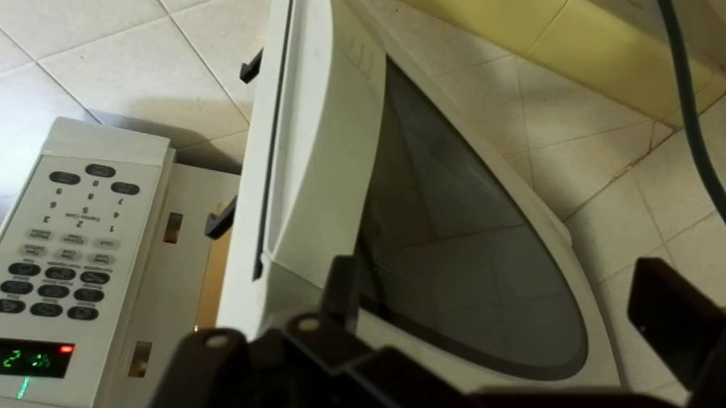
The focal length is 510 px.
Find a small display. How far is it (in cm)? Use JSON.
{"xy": [28, 360], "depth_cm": 27.5}
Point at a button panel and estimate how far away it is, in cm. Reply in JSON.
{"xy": [62, 271], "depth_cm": 30.8}
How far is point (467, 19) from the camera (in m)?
0.347
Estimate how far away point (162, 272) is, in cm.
35.9
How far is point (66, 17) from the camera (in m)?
0.331
